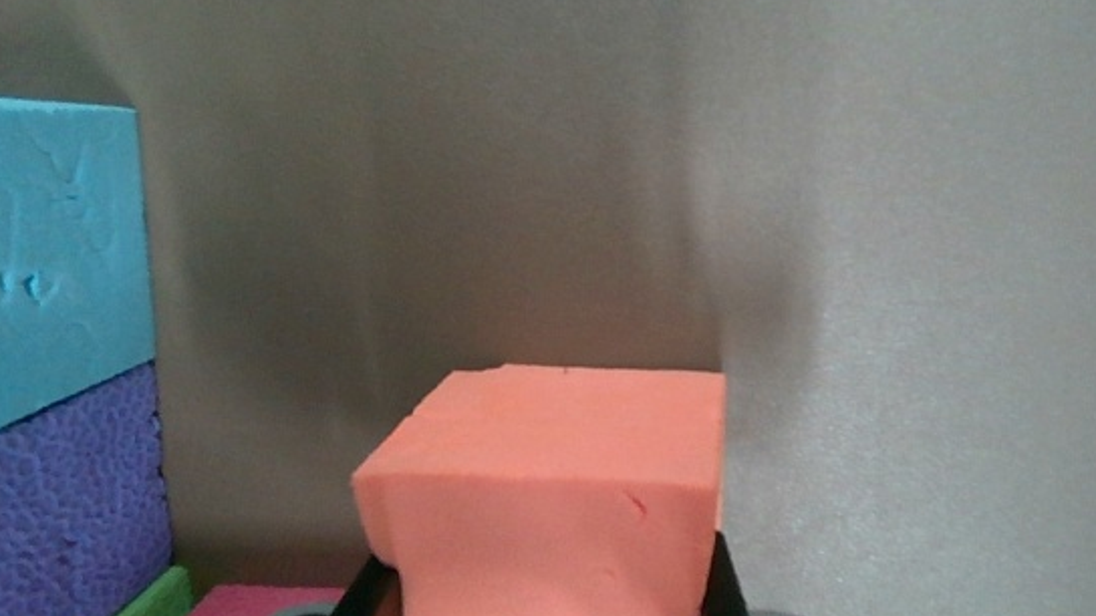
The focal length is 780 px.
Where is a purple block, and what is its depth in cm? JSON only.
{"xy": [59, 496], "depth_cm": 16.4}
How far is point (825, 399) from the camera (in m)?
0.176
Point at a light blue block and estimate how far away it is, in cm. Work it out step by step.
Position in the image: (55, 321)
Edge pixels: (53, 103), (53, 401)
Apparent span = 401 - 103 = 298 px
True span ≈ 6.1 cm
Depth = focal length * true span / apparent span = 780 * 6.1 / 298 = 16.0 cm
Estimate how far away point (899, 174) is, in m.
0.163
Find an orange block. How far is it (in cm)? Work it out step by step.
Position in the image: (542, 500)
Edge pixels: (395, 566), (705, 575)
Apparent span = sqrt((705 - 395)^2 + (575 - 566)^2) = 310 px
True span ≈ 5.3 cm
Depth = focal length * true span / apparent span = 780 * 5.3 / 310 = 13.3 cm
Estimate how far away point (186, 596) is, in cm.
20.5
